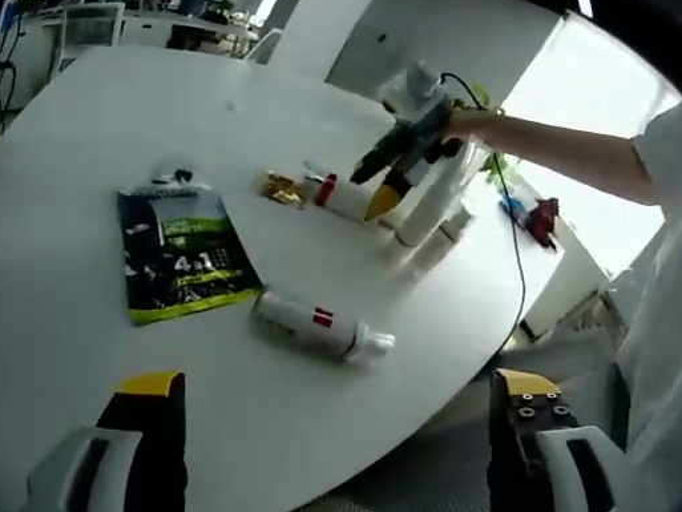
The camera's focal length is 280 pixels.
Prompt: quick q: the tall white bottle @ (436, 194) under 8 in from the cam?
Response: no

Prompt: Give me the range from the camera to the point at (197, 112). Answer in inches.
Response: 16.1 in

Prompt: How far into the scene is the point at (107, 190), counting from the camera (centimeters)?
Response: 21.4 cm

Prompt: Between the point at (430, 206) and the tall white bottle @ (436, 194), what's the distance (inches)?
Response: 0.7 in

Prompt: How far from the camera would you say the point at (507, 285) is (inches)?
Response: 20.4 in

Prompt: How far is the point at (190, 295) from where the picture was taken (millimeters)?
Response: 200 mm

